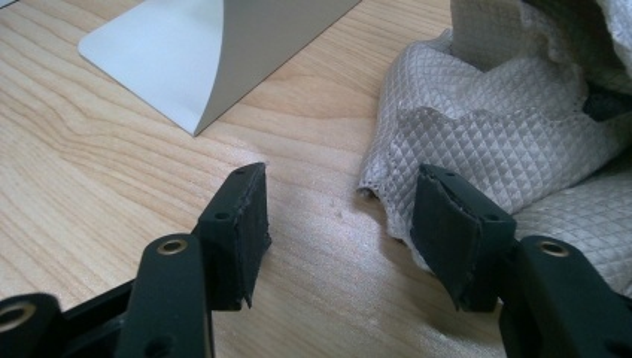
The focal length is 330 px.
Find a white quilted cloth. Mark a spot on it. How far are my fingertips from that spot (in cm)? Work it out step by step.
Where the fingertips would meet: pixel (341, 197), depth: about 11.2 cm
White quilted cloth: pixel (482, 117), depth: about 9.6 cm
Ahead = object depth - fingertip depth = 9.6 - 11.2 = -1.6 cm
Right of the fingertips: about 4.1 cm
Down from the fingertips: about -2.5 cm
Total distance = sqrt(ahead^2 + right^2 + down^2) = sqrt((-1.6)^2 + 4.1^2 + (-2.5)^2) = 5.1 cm
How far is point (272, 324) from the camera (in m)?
0.094
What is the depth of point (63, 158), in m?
0.121
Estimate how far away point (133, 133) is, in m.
0.127
